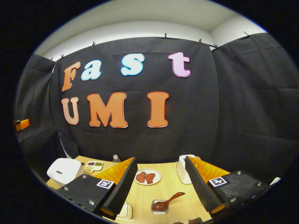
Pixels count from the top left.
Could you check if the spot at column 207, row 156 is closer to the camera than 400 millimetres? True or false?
False
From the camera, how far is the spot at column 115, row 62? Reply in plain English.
In this image, the depth of the spot at column 115, row 62 is roughly 717 millimetres.
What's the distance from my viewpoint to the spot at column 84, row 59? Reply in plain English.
The spot at column 84, row 59 is at a depth of 707 millimetres.
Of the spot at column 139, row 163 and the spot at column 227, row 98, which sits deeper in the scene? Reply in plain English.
Between the spot at column 227, row 98 and the spot at column 139, row 163, the one that lies farther from the camera is the spot at column 139, row 163.
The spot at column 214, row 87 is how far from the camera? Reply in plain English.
Looking through the camera, the spot at column 214, row 87 is about 723 millimetres away.
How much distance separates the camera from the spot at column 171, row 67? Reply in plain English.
By my estimate, the spot at column 171, row 67 is 721 millimetres from the camera.
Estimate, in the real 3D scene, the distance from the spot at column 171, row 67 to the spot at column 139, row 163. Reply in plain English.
Taking depth into account, the spot at column 171, row 67 and the spot at column 139, row 163 are 994 millimetres apart.
